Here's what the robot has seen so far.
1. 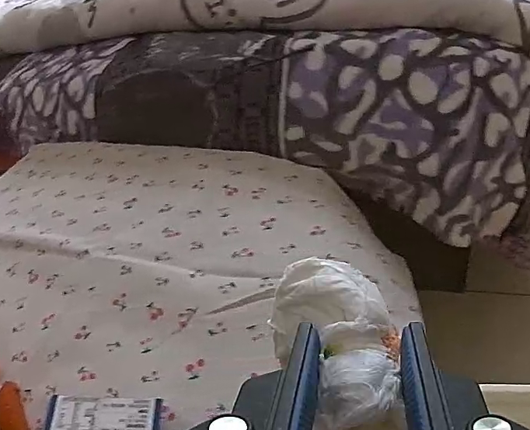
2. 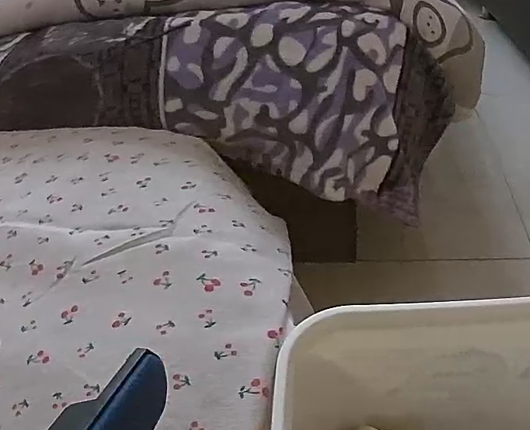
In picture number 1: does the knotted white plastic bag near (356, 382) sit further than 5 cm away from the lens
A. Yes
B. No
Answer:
A
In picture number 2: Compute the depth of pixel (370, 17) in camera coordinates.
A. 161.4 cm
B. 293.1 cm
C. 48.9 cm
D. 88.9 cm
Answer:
C
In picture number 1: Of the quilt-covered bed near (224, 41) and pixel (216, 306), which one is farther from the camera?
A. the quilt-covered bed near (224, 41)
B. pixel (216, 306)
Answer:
A
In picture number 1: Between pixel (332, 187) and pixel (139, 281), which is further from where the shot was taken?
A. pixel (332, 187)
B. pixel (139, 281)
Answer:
A
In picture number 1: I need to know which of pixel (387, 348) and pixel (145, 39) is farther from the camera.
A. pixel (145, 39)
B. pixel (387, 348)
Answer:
A
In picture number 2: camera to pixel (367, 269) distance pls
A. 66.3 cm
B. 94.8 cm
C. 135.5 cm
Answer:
A
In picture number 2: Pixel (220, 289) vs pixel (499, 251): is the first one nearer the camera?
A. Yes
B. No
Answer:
A
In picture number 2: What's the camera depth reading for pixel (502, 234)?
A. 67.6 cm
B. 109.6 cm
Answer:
A
